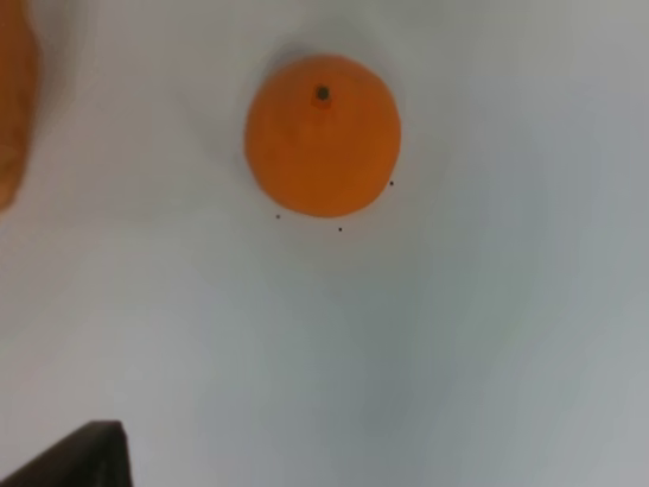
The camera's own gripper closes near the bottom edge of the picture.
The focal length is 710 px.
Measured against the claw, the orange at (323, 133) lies left.
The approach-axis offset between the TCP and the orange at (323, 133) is 0.24 m.
